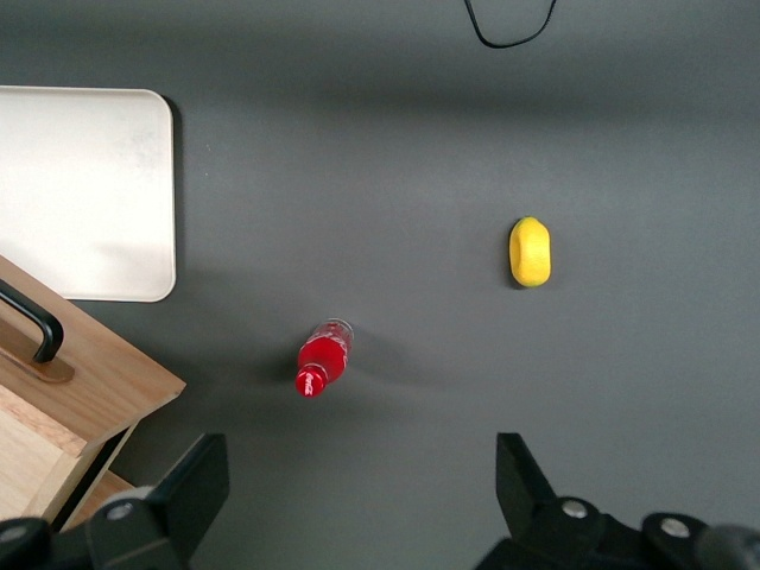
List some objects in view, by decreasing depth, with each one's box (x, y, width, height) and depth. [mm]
1. white tray: [0, 87, 176, 215], 587 mm
2. yellow object: [509, 217, 42, 70], 544 mm
3. red bottle: [296, 319, 58, 79], 460 mm
4. wooden box: [0, 256, 184, 270], 311 mm

